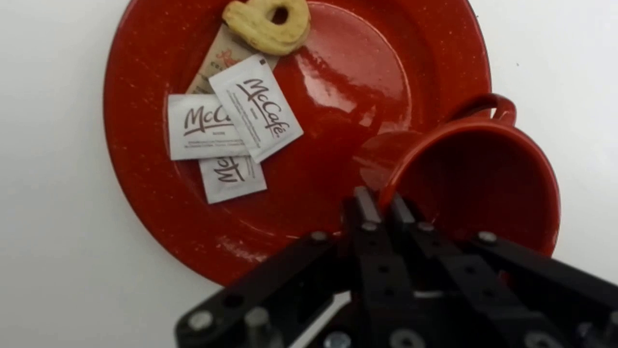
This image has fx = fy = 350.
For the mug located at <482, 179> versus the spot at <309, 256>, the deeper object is the mug located at <482, 179>.
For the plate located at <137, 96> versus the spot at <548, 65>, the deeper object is the spot at <548, 65>.
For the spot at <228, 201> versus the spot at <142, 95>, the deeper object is the spot at <228, 201>.
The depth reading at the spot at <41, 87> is 22.2 centimetres.
